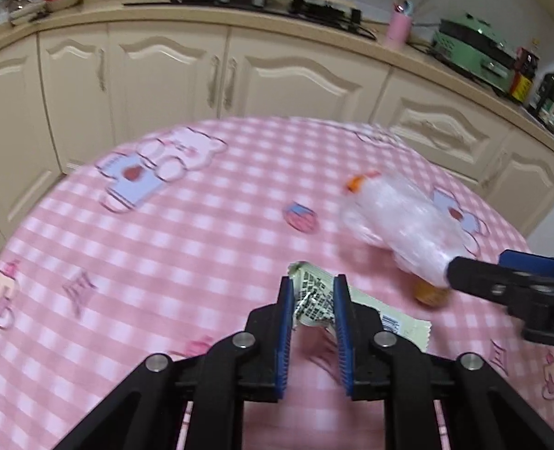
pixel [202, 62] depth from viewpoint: 0.639 meters
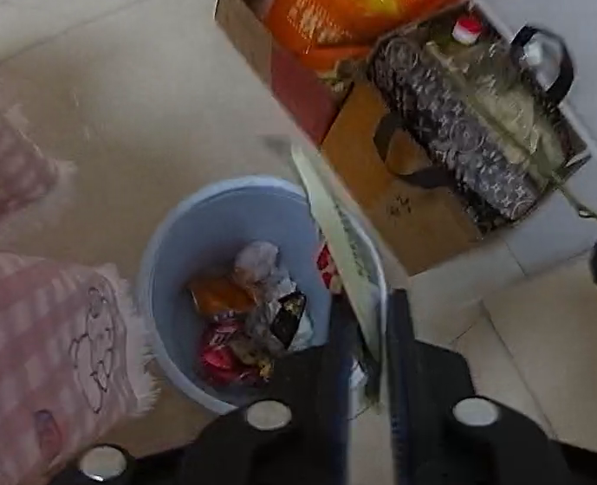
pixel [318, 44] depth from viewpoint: 0.753 meters
